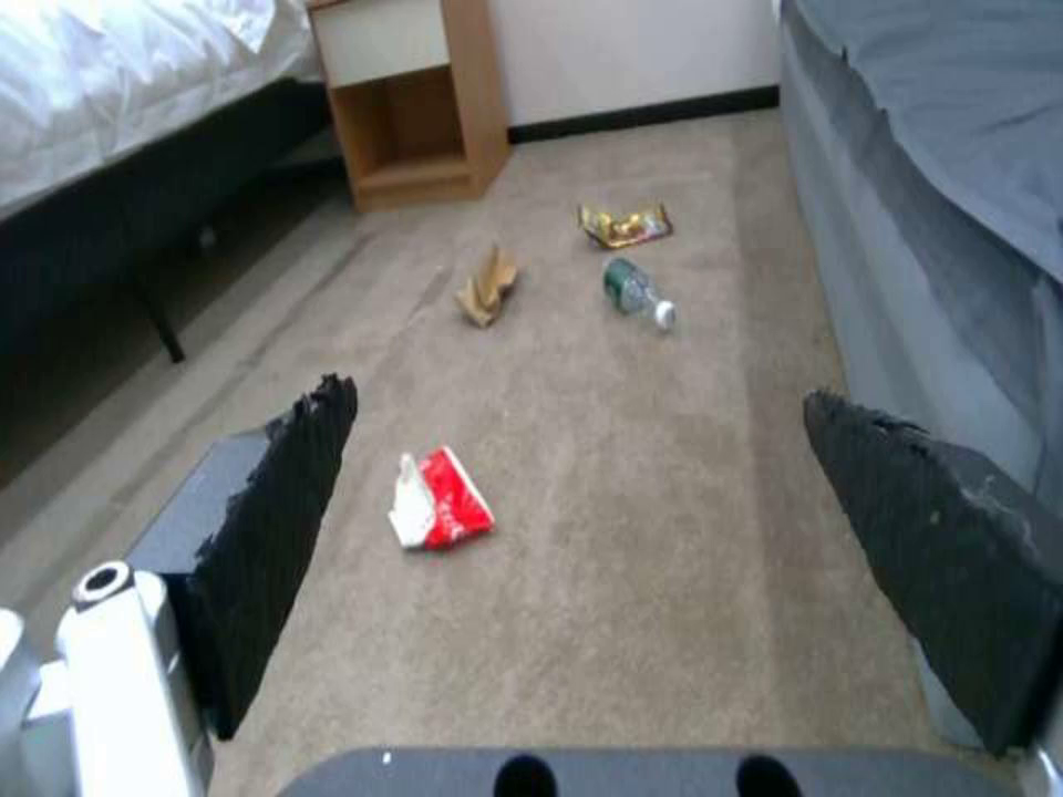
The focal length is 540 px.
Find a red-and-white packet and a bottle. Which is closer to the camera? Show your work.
Red-and-white packet: at (441, 510), depth ~ 67.7 cm
Bottle: at (632, 291), depth ~ 92.3 cm
Depths: 67.7 < 92.3
Closer to the camera: red-and-white packet
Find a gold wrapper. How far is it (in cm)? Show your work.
Location: (637, 228)
Opposite edges: (580, 227), (671, 225)
Size in the image = sqrt((671 - 580)**2 + (227 - 225)**2) = 91 px
Physical size ~ 19.8 cm
Depth = focal length * physical size / size in the image = 540 * 19.8 / 91 = 117.5 cm
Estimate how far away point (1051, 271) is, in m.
0.260
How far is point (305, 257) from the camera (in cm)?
146.2
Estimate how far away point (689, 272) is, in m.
1.016
